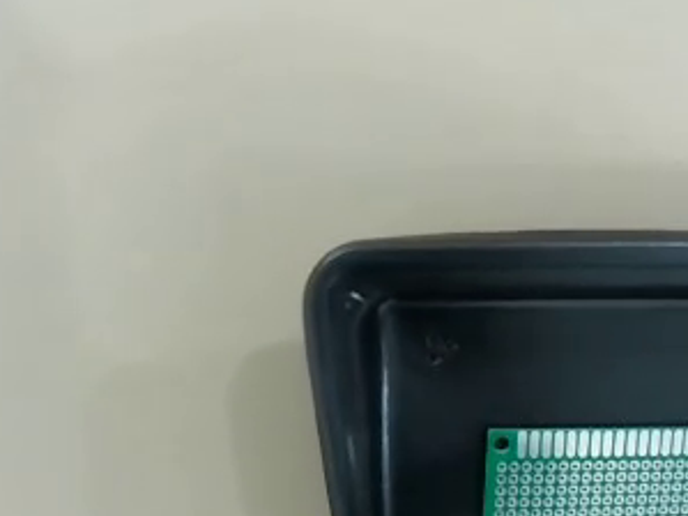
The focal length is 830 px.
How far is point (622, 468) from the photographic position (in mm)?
157

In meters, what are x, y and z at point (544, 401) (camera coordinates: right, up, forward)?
(0.039, -0.027, 0.156)

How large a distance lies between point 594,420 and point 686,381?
2.1 centimetres

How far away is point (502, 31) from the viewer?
0.496 ft

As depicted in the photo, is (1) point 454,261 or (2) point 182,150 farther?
(2) point 182,150

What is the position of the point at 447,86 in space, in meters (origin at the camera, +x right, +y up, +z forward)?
(0.019, 0.032, 0.152)

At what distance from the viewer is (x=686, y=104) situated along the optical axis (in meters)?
0.152

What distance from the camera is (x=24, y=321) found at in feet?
0.517

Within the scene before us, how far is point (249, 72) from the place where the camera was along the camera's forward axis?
153 millimetres

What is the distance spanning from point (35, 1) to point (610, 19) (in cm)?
11.1

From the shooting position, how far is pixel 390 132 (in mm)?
153

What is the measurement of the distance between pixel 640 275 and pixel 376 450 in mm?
60

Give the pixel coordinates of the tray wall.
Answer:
(647, 282)

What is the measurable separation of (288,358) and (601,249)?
0.210 ft

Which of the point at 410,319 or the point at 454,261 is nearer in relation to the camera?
the point at 454,261

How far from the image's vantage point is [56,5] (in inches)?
5.98

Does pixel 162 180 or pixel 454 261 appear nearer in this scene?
pixel 454 261

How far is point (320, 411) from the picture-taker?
0.421 feet
